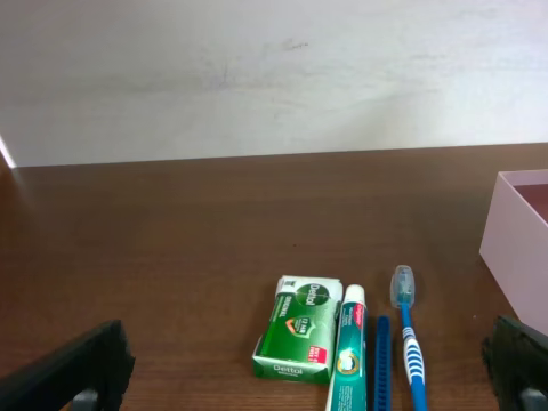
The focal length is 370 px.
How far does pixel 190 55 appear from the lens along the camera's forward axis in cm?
57.2

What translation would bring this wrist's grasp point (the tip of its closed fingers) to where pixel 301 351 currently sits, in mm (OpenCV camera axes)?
(11, 70, 167)

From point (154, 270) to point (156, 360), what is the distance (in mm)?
119

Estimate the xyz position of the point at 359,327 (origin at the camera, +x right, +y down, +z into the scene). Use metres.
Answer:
(0.066, 0.094, 0.282)

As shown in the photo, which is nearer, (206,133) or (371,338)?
(371,338)

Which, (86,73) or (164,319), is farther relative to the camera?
(86,73)

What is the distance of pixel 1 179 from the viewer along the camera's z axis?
0.670 m

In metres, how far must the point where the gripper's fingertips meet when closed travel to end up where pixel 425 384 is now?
0.213

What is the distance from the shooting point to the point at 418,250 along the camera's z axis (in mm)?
382

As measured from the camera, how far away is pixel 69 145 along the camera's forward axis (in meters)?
0.678

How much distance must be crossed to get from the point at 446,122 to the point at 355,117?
14.9cm

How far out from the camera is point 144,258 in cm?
42.9

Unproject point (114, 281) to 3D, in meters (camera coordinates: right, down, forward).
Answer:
(-0.164, 0.079, 0.401)

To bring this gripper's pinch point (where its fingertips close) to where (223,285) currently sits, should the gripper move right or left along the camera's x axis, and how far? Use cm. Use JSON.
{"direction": "left", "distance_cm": 5.8}

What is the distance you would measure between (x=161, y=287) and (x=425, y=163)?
414 mm

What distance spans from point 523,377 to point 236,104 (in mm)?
576

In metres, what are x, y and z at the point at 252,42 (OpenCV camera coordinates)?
(-0.030, -0.239, 0.551)

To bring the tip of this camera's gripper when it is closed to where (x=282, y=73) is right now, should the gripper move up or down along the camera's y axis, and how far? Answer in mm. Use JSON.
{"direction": "up", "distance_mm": 236}

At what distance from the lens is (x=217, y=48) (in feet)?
1.843

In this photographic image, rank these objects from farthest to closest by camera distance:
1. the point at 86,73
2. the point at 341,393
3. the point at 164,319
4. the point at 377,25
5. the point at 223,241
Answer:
1. the point at 86,73
2. the point at 377,25
3. the point at 223,241
4. the point at 164,319
5. the point at 341,393

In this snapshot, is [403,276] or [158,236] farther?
[158,236]

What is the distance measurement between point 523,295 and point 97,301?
38.6cm

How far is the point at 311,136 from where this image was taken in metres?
0.618

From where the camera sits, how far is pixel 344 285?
353mm

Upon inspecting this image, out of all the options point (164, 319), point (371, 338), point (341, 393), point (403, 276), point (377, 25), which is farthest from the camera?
point (377, 25)

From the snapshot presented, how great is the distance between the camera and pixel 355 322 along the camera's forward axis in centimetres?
28.5

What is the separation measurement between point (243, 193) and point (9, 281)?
281 millimetres
